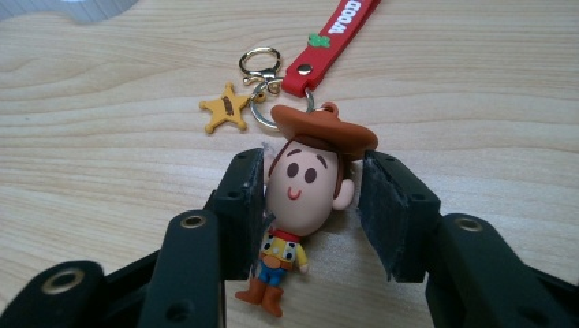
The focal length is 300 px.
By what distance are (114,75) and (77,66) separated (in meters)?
0.03

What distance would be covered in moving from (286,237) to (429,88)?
0.10 meters

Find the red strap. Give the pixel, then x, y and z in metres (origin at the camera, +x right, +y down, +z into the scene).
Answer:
[331, 34], at (0.023, -0.069, 0.159)

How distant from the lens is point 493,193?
0.372 ft

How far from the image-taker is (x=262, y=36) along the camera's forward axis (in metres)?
0.17

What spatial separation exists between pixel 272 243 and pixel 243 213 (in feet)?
0.06

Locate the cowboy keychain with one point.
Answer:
(301, 198)

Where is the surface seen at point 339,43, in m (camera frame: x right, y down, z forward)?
(0.026, -0.063, 0.155)

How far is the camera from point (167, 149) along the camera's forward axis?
14.3 cm

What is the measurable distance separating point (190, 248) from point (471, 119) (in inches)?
5.04

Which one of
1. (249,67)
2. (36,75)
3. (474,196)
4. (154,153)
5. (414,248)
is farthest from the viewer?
(36,75)

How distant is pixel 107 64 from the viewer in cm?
18.1

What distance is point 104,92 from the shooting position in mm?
169

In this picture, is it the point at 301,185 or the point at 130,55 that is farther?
the point at 130,55

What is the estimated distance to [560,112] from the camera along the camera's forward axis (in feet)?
0.42

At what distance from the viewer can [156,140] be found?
14.7cm

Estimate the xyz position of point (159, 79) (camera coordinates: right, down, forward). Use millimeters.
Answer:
(-74, -48, 168)

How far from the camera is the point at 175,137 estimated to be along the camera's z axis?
0.15 metres

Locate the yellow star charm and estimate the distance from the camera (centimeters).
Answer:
[226,108], 14.6 centimeters

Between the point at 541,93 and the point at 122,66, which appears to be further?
the point at 122,66
